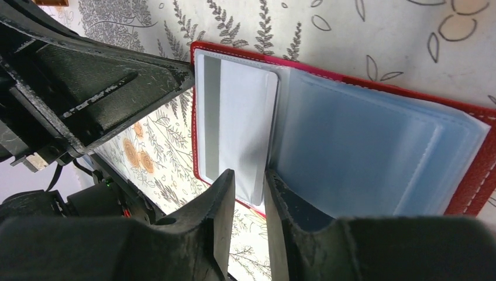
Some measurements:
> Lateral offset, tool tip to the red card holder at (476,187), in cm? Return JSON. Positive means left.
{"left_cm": -7.9}
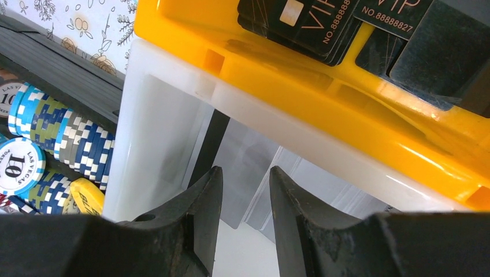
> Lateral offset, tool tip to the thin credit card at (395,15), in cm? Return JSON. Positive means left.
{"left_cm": -7.1}
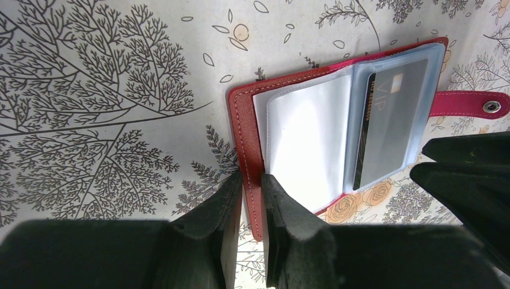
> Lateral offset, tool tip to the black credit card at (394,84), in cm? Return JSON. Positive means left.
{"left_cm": -8.7}
